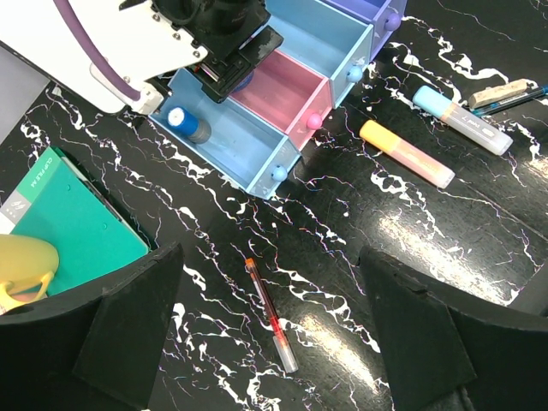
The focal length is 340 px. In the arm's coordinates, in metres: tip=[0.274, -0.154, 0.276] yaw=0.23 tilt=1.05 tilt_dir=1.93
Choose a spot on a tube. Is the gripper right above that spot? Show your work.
Tube: pixel (373, 133)
Where the gripper would land: (320, 261)
Gap right in the picture ≈ 0.067 m
Gap up in the picture ≈ 0.151 m
Picture right, in the arm's axes = (cos(yaw), sin(yaw)) = (cos(0.23), sin(0.23)) = (0.974, 0.228)
Picture up, in the arm's axes = (-sin(yaw), cos(yaw)) = (-0.228, 0.974)
Move = gap right × picture right + gap up × picture up = 0.067 × (0.974, 0.228) + 0.151 × (-0.228, 0.974) = (0.031, 0.162) m
Target = tip + move = (0.274, -0.154) + (0.031, 0.162) = (0.305, 0.008) m
Distance to move = √(0.031² + 0.162²) = 0.165 m
Lined up (within 0.02 m)? 0.165 ≥ 0.02, so no
